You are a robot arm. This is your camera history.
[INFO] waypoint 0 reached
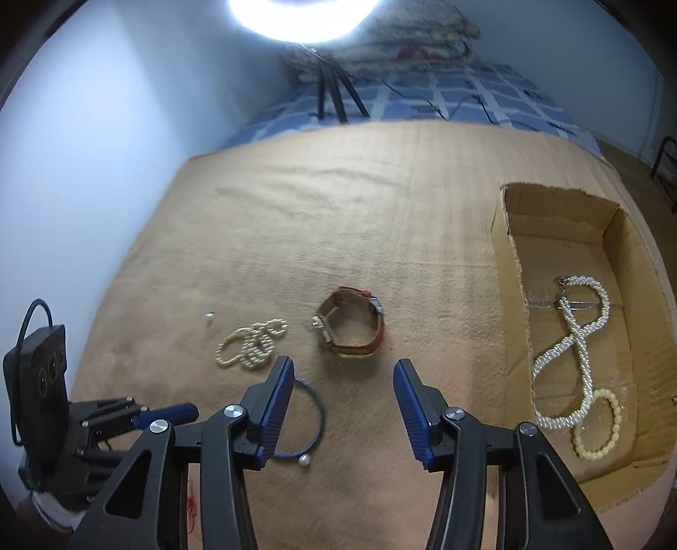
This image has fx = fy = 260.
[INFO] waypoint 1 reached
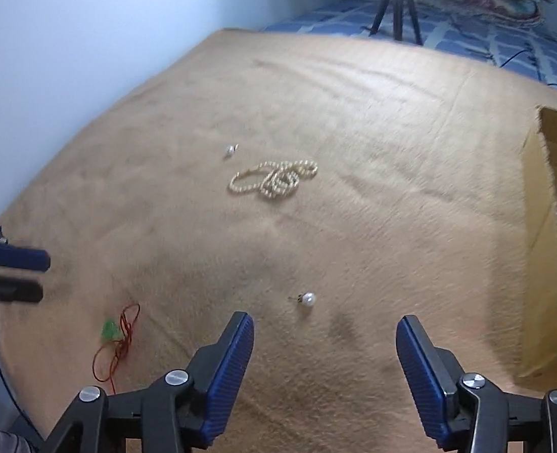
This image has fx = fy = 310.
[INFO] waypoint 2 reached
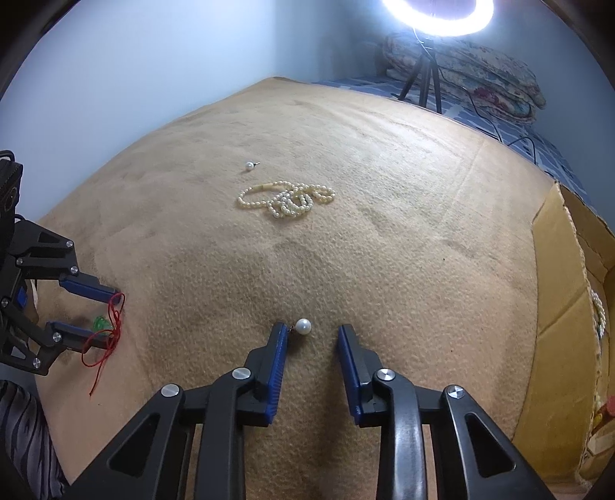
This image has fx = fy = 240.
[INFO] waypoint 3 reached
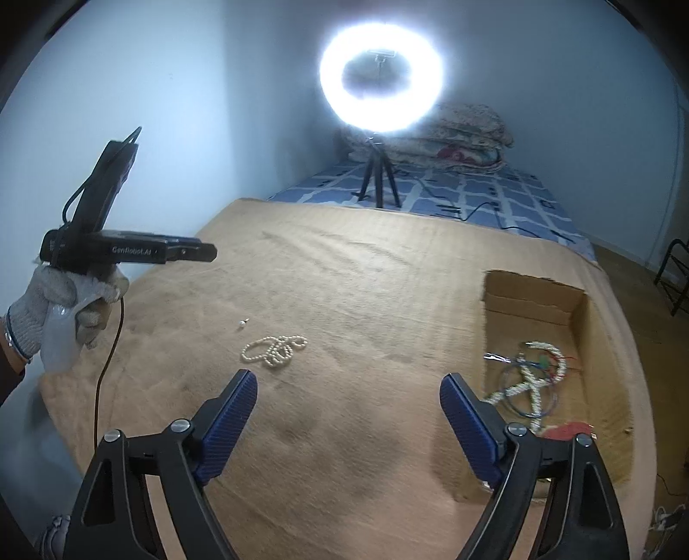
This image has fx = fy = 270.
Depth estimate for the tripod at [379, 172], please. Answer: 57 cm.
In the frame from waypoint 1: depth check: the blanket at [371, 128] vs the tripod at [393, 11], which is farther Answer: The tripod.
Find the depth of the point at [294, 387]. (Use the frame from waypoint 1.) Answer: 17 cm.
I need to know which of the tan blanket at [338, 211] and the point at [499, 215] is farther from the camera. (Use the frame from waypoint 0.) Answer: The tan blanket at [338, 211].
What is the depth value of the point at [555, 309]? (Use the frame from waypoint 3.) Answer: 28 cm.
